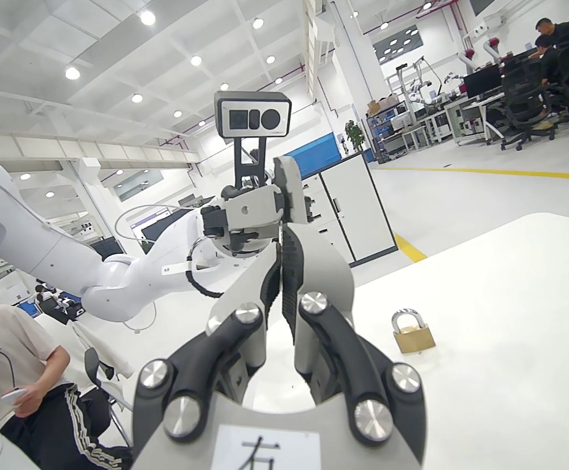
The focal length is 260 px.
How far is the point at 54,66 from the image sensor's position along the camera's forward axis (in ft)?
10.31

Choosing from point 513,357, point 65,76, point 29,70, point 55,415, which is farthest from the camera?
point 65,76

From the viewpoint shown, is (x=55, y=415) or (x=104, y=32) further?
(x=104, y=32)

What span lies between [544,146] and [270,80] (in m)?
5.46

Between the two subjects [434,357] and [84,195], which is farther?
[84,195]

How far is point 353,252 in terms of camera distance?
198.7cm

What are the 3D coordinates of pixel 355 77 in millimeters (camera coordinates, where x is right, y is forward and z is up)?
(1338, 4852, 2949)

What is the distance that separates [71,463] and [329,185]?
6.196 feet

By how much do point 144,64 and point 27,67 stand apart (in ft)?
5.42

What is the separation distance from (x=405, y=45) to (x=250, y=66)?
371.5cm

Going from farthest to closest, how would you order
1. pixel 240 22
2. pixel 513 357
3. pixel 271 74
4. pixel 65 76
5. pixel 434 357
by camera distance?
1. pixel 271 74
2. pixel 240 22
3. pixel 65 76
4. pixel 434 357
5. pixel 513 357

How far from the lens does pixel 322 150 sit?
1.86 meters

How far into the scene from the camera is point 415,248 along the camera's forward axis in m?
2.16

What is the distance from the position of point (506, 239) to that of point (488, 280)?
122mm

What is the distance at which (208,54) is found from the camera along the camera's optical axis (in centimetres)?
458.4

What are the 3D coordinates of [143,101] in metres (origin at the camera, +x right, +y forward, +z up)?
(-2.765, 4.852, 2.658)

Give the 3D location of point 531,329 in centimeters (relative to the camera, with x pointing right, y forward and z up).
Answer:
(27.8, 28.4, -10.6)

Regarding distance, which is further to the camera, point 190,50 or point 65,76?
point 190,50

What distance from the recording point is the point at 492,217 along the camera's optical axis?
2048 millimetres

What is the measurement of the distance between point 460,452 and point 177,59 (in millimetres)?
5618

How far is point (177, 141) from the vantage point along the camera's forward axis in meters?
6.60

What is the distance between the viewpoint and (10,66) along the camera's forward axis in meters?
2.76

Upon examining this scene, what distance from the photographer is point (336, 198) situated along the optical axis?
1.83m
